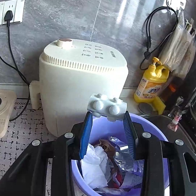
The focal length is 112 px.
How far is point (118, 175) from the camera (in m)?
0.17
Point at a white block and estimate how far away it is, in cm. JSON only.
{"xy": [107, 107], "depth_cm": 11.2}
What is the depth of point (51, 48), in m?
0.21
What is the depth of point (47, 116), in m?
0.25
